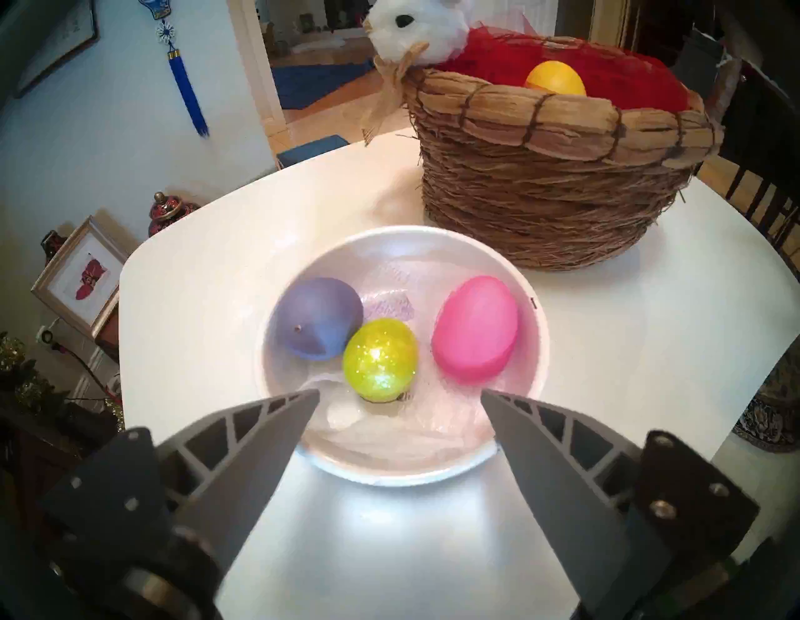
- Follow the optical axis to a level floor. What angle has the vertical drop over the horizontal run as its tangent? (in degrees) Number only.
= 53
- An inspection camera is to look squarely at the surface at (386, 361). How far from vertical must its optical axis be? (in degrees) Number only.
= 24
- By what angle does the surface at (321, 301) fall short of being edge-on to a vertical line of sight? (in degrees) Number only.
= 78
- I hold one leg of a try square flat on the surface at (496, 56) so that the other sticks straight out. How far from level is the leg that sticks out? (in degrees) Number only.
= 55
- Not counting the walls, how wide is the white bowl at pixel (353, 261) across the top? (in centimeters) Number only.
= 12.6
